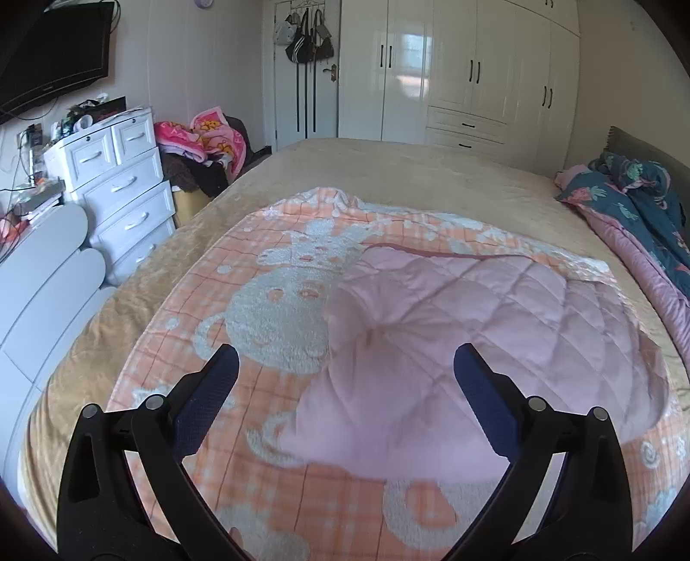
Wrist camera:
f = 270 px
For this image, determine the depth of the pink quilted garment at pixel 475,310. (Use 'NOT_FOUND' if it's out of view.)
The depth is 24.9 cm.
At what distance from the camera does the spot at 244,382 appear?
Somewhere near 26.8 cm.
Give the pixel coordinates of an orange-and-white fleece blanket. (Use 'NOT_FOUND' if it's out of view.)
268,301
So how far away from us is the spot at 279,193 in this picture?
68.5 cm from the camera.
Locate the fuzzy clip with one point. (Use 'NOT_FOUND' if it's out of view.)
NOT_FOUND
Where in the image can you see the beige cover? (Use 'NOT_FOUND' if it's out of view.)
410,172
